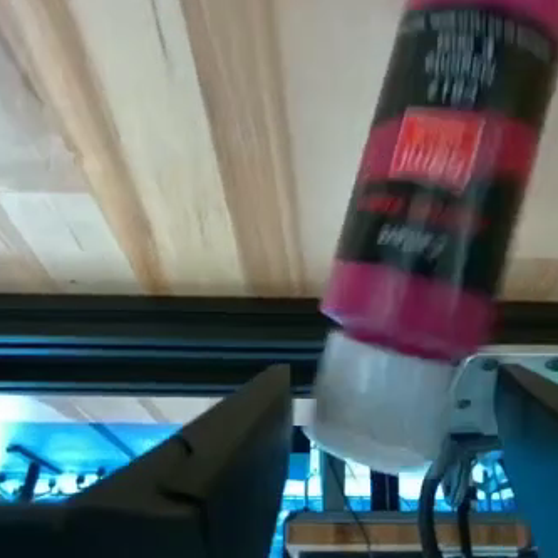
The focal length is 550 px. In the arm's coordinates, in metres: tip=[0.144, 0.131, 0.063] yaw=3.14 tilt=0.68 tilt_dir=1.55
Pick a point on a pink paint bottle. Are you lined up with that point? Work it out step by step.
Pink paint bottle: at (408, 300)
Going straight down, the gripper lands at: (398, 384)
Offset right in the image: about 0.001 m
Offset up in the image: about 0.019 m
Image right, in the arm's axes = (cos(yaw), sin(yaw)) = (cos(3.14), sin(3.14)) = (-1.000, 0.002)
Image up, in the arm's axes = (-sin(yaw), cos(yaw)) = (-0.002, -1.000)
Move = offset right * image right + offset up * image up = 0.001 * (-1.000, 0.002) + 0.019 * (-0.002, -1.000) = (-0.001, -0.019) m
New position = tip + move = (0.144, 0.131) + (-0.001, -0.019) = (0.143, 0.112) m
Distance to move = sqrt((-0.001)^2 + (-0.019)^2) = 0.019 m
Lined up (within 0.02 m)? 0.019 < 0.02, so yes
